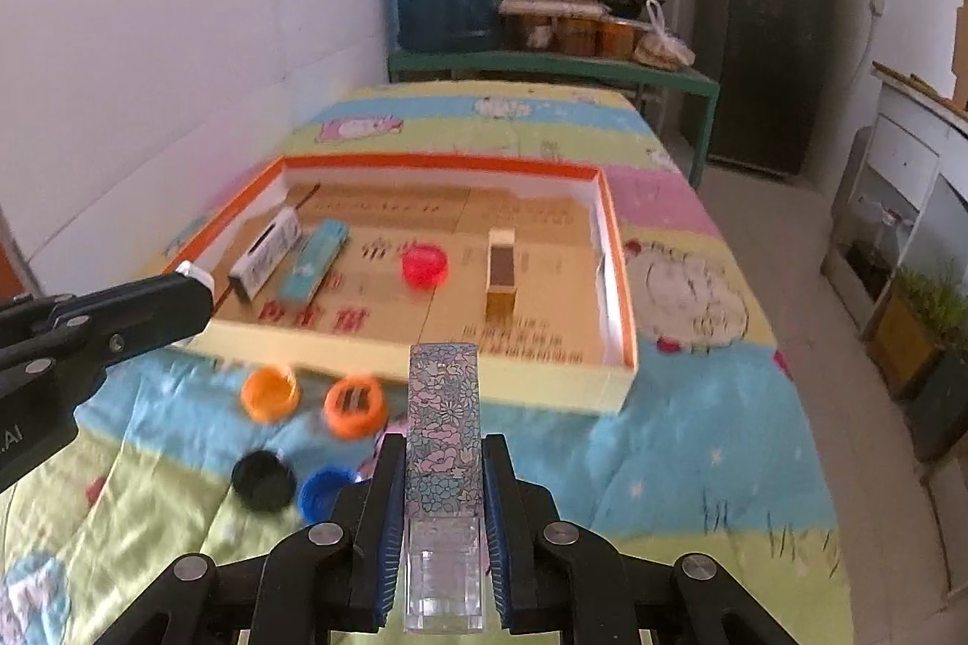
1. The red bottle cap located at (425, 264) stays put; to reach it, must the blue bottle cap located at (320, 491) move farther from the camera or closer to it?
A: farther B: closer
A
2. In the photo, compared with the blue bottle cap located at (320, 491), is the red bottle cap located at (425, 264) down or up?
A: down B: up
B
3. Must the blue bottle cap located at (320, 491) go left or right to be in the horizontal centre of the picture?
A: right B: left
A
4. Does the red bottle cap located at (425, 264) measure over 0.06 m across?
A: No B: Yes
A
